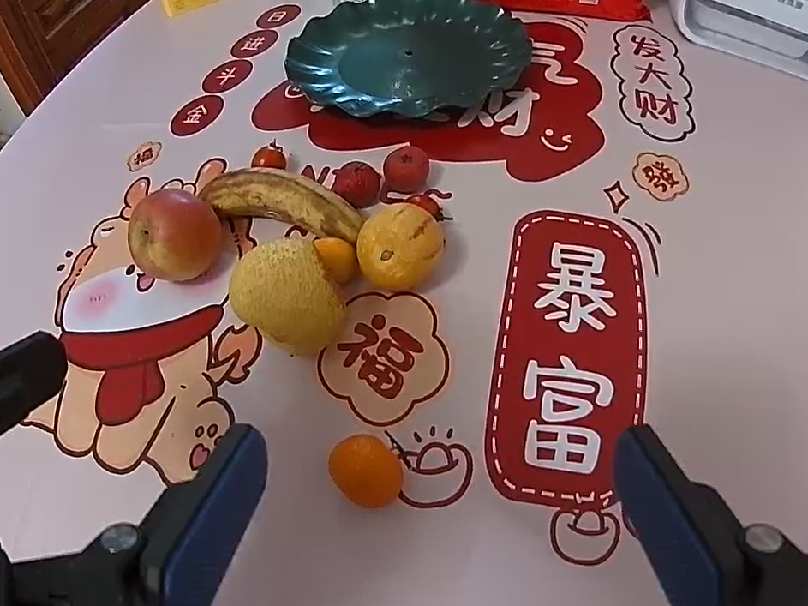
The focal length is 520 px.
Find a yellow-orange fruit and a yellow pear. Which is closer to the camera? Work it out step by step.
Yellow-orange fruit: pixel (400, 245), depth ≈ 30.5 cm
Yellow pear: pixel (289, 295), depth ≈ 26.9 cm
Comparison: 26.9 < 30.5
Closer to the camera: yellow pear
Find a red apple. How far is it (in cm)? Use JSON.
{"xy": [175, 235], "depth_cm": 31.2}
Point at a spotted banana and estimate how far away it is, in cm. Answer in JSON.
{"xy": [284, 201], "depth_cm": 35.0}
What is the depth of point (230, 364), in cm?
31.4
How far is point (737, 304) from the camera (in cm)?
32.9
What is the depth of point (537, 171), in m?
0.399
